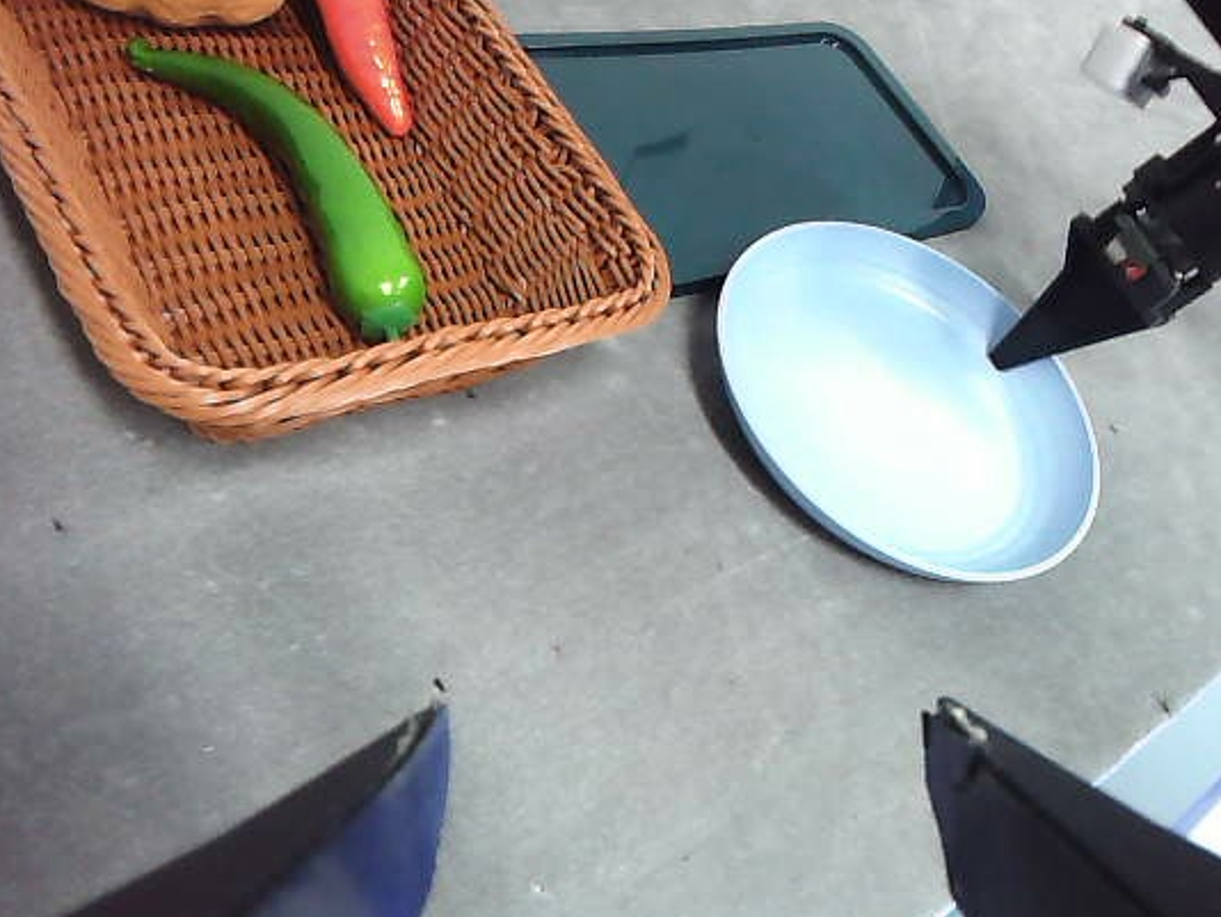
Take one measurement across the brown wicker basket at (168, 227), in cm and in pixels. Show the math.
True size ≈ 19.7 cm
Edges: (26, 209), (634, 209)
Apparent size = 634 - 26 = 608 px
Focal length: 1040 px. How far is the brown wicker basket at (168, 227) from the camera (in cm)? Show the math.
Depth = focal length · true size / apparent size = 1040 · 19.7 / 608 = 33.7 cm
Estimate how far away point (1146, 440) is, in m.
0.57
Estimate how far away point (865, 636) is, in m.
0.42
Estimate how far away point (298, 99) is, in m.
0.41
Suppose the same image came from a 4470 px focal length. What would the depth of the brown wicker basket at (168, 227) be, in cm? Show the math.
Depth = focal length · true size / apparent size = 4470 · 19.7 / 608 = 144.8 cm
